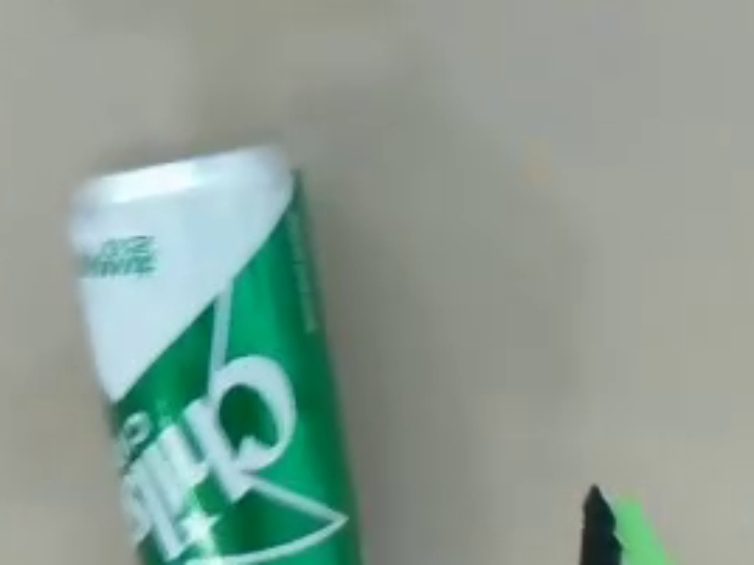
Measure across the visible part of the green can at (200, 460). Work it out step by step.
Actual span ≈ 4.9 cm
Edge pixels: (118, 475), (343, 436)
Apparent span = √((343 − 118)² + (475 − 436)²) = 228 px
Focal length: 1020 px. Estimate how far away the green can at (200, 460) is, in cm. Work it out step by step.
Depth = focal length × actual span / apparent span = 1020 × 4.9 / 228 = 21.9 cm
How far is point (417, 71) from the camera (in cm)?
25.0
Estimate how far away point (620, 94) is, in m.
0.250
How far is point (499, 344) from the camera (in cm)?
25.6
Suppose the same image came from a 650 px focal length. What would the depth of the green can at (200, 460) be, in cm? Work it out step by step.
Depth = focal length × actual span / apparent span = 650 × 4.9 / 228 = 14.0 cm
